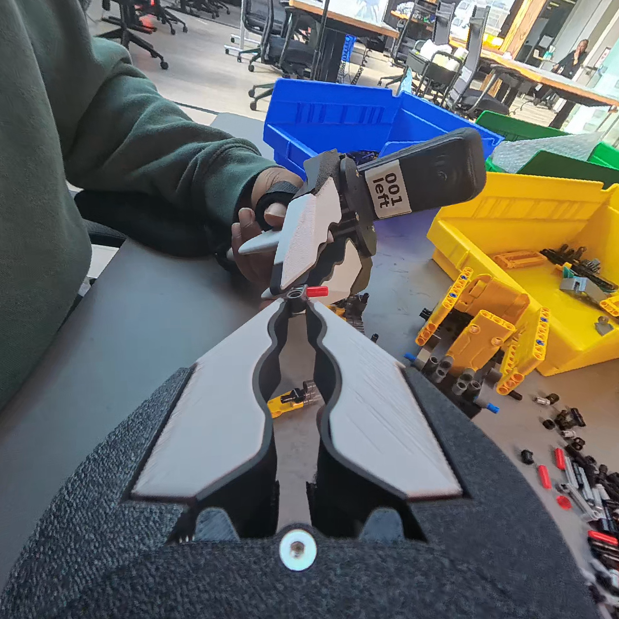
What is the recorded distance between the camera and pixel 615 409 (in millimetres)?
301

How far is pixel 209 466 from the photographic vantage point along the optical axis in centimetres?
6.5

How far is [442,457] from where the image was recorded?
0.069m

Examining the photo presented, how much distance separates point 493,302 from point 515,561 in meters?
0.264

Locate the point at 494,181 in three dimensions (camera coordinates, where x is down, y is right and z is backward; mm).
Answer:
(-138, 205, -388)

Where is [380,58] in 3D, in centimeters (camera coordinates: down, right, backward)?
(-348.7, 98.5, -502.8)

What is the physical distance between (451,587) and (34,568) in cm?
6.4

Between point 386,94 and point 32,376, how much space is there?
2.117 feet

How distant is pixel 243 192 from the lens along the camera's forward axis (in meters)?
0.300

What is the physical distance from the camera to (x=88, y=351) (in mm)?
223

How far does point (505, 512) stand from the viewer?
0.192 feet

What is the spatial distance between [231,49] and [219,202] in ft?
15.704

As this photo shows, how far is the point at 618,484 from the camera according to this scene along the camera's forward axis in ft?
0.770

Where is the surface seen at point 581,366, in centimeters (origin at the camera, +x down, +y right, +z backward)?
(5.9, 26.5, -32.8)

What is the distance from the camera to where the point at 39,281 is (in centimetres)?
20.2

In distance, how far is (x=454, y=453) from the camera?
0.070 meters
